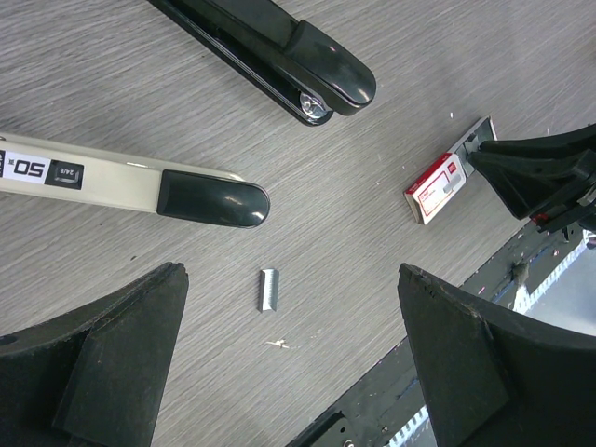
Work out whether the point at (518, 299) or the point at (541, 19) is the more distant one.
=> the point at (518, 299)
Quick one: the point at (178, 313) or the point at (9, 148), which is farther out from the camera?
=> the point at (9, 148)
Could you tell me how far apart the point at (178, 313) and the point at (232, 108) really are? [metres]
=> 0.166 metres
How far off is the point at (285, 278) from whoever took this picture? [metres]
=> 0.306 metres
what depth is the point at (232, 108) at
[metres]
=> 0.258 metres
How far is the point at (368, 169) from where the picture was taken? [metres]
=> 0.328 metres
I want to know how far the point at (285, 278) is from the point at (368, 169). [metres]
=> 0.122 metres
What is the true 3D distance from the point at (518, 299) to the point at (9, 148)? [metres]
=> 0.562 metres
